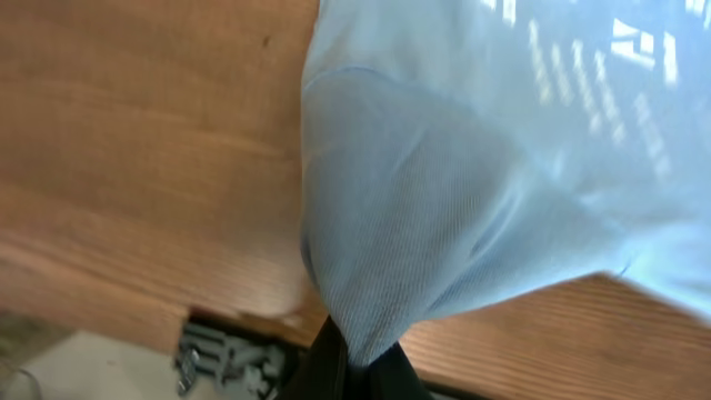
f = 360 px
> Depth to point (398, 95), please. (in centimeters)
Approximately 35.0 cm
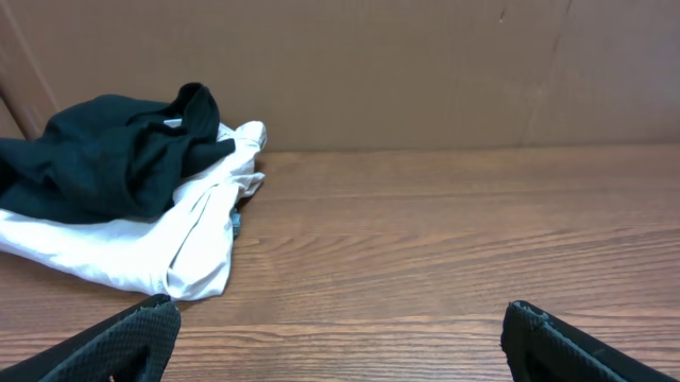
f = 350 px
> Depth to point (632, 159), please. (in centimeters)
Approximately 58.2 cm
